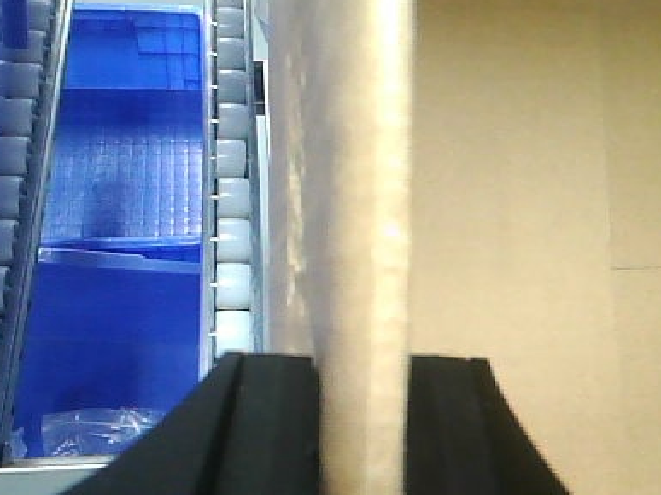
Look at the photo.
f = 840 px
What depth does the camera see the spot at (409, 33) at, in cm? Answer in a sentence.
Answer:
Along the camera's viewing axis, the spot at (409, 33) is 8.9 centimeters out.
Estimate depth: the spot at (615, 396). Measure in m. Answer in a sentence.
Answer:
From the lens, the spot at (615, 396) is about 0.336 meters away.
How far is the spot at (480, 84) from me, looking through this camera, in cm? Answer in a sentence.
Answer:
The camera sees the spot at (480, 84) at a depth of 33.9 centimeters.
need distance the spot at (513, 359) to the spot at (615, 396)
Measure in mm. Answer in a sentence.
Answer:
Between the spot at (513, 359) and the spot at (615, 396), the distance is 45 millimeters.
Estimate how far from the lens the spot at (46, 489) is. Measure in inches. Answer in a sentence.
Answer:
The camera sees the spot at (46, 489) at a depth of 18.9 inches.
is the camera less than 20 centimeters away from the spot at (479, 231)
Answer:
nope
